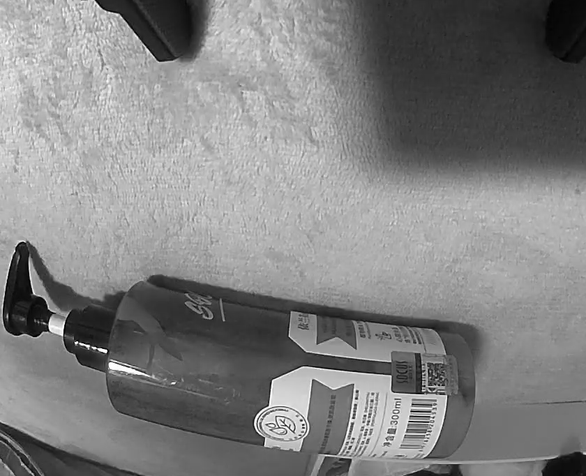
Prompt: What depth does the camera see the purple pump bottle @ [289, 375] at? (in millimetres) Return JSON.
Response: {"result_mm": 137}

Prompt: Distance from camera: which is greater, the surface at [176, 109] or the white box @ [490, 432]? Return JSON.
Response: {"result": "white box @ [490, 432]"}

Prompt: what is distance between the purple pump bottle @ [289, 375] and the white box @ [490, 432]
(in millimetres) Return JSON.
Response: {"result_mm": 129}

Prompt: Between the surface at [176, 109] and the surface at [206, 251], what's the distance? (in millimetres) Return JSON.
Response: {"result_mm": 54}

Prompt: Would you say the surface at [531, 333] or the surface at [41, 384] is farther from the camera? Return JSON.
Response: {"result": "surface at [41, 384]"}

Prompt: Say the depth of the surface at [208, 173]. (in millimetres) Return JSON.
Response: {"result_mm": 127}

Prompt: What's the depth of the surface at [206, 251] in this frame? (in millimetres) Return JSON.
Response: {"result_mm": 151}

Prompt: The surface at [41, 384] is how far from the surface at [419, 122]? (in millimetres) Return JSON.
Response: {"result_mm": 319}

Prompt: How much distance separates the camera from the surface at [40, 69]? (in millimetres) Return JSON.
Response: {"result_mm": 109}

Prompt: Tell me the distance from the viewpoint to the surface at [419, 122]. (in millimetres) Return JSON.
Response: {"result_mm": 109}

